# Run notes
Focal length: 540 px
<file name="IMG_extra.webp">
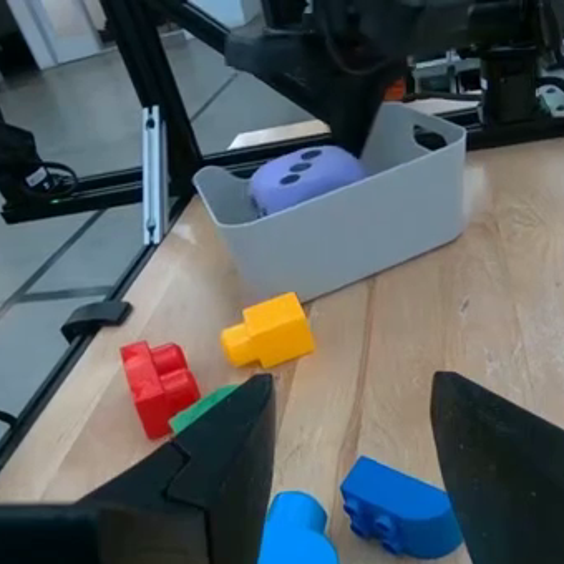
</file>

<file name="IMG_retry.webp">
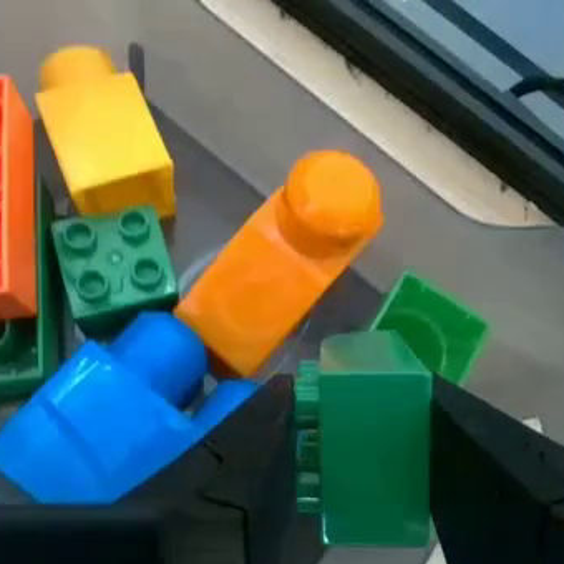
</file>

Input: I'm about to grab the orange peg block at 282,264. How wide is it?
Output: roughly 31 mm
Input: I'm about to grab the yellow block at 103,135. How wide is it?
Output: roughly 32 mm
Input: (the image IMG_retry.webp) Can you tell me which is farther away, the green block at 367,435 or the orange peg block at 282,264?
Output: the orange peg block
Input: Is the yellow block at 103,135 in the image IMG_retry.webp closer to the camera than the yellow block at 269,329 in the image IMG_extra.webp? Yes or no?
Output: yes
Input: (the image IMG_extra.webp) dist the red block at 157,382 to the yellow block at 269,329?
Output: roughly 77 mm
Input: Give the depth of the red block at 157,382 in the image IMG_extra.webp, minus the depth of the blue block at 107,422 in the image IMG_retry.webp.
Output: 191 mm
